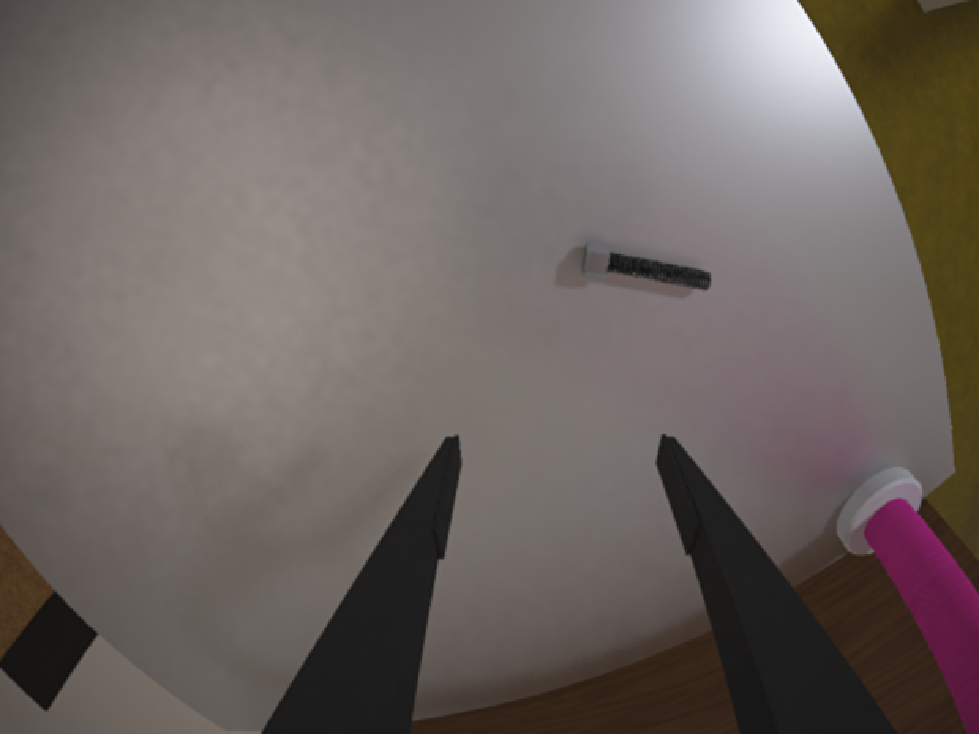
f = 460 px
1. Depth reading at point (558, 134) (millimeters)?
230 millimeters.
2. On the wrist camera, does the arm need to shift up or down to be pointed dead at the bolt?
Up.
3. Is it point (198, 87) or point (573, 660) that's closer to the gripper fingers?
Point (198, 87).
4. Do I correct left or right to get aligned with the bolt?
Right.
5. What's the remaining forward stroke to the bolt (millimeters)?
123 millimeters.
